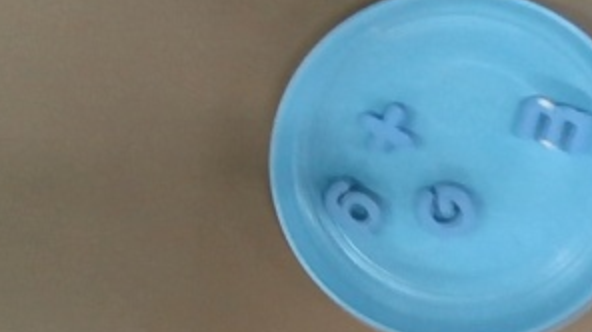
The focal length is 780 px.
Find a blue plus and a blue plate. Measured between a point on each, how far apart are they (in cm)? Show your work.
Blue plus: at (389, 129), depth ≈ 41.6 cm
Blue plate: at (463, 153), depth ≈ 42.0 cm
Offset across the image ≈ 4.2 cm
Depth offset = 42.0 - 41.6 = 0.4 cm
Total distance = sqrt(offset across the image^2 + depth offset^2) = sqrt(4.2^2 + 0.4^2) = 4.2 cm
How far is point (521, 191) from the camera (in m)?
0.422
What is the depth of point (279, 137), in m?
0.409
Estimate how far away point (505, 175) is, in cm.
42.1
